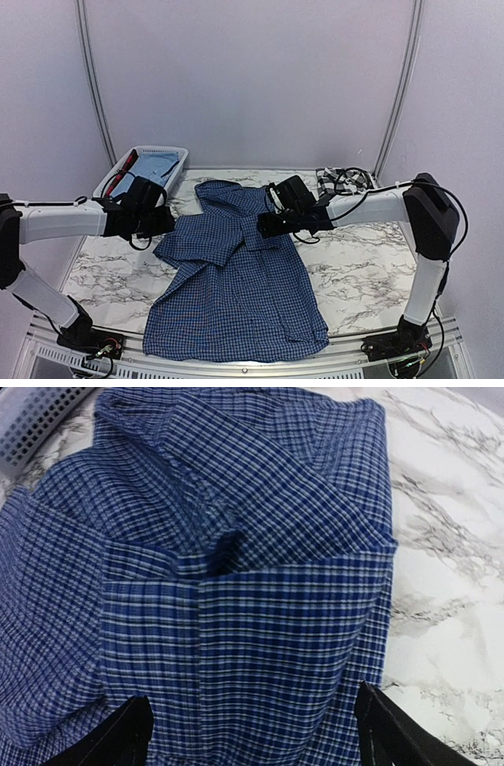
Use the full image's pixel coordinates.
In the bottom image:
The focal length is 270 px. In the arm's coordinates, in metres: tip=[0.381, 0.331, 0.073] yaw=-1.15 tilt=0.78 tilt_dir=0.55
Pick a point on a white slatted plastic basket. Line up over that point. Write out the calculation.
White slatted plastic basket: at (31, 419)
Spot straight below the gripper: (256, 701)
Gap right in the picture ≈ -0.260 m
Gap up in the picture ≈ 0.270 m
Picture right, in the arm's axes = (cos(yaw), sin(yaw)) = (cos(-1.15), sin(-1.15)) = (0.408, -0.913)
Picture up, in the arm's axes = (-sin(yaw), cos(yaw)) = (0.913, 0.408)
Move = gap right · picture right + gap up · picture up = -0.260 · (0.408, -0.913) + 0.270 · (0.913, 0.408) = (0.140, 0.348) m
Target = tip + move = (0.381, 0.331) + (0.140, 0.348) = (0.521, 0.679) m
Length of the move = √(0.140² + 0.348²) = 0.375 m
Lined up to begin with (within 0.02 m)? 0.375 ≥ 0.02, so no
